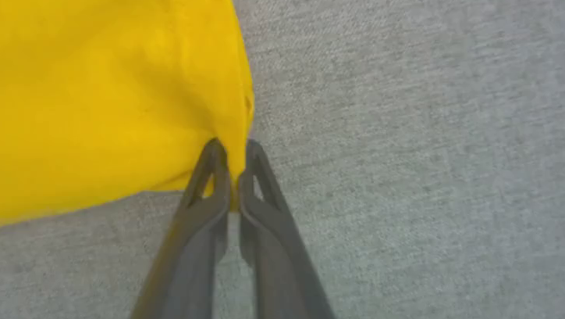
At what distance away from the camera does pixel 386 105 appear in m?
0.117

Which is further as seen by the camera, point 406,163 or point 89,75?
point 406,163

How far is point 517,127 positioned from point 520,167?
1.2 cm

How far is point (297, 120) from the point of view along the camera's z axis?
0.378 ft

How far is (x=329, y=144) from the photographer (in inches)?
4.62

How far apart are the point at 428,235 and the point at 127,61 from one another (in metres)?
0.100

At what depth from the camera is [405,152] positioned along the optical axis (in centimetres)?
12.0

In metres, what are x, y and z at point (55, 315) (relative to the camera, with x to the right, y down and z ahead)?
(-0.070, 0.049, 0.114)

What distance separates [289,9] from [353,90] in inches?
1.18

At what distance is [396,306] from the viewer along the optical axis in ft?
0.416

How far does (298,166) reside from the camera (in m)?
0.118

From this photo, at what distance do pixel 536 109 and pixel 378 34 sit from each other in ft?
0.165

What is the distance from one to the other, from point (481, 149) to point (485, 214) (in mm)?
19

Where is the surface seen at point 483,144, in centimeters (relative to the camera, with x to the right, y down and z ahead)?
(5.7, -0.5, 12.2)

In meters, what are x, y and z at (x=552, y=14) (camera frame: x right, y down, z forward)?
(0.077, -0.042, 0.118)

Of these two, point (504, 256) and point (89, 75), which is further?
point (504, 256)

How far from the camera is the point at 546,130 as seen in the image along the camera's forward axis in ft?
0.403

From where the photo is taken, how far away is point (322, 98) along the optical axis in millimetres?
115

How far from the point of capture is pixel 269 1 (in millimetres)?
108

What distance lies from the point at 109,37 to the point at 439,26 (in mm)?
94
